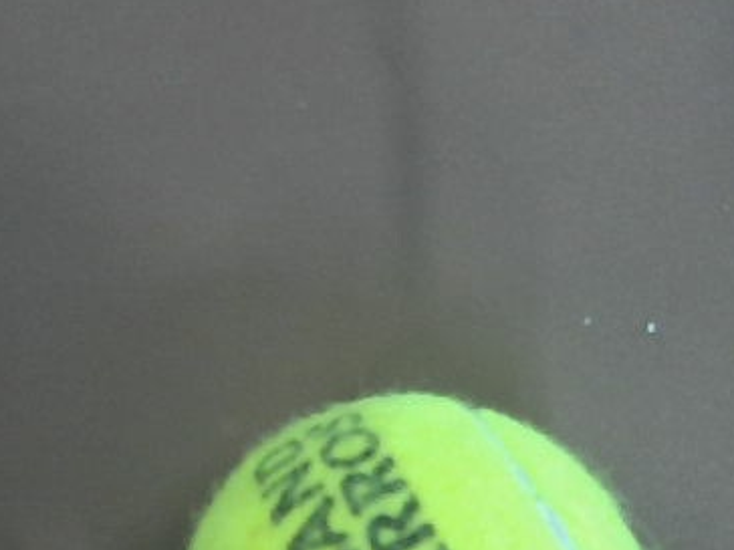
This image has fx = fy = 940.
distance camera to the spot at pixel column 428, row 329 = 16.8 cm
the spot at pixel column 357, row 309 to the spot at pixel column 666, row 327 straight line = 5.5 cm
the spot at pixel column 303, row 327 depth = 16.6 cm
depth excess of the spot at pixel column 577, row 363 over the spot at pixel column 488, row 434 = 4.4 cm
